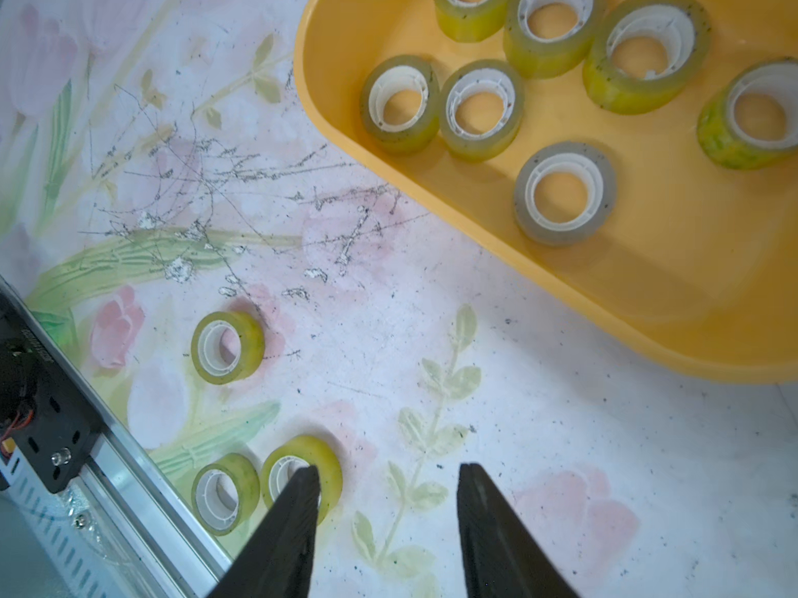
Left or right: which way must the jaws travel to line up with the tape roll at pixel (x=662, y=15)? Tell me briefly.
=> Easy: right.
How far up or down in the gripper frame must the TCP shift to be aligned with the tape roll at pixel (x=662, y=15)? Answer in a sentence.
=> Moving 0.124 meters up aligns it.
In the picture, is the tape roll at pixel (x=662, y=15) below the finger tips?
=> No.
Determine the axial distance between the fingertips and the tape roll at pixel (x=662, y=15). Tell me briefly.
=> Around 0.143 meters to go.
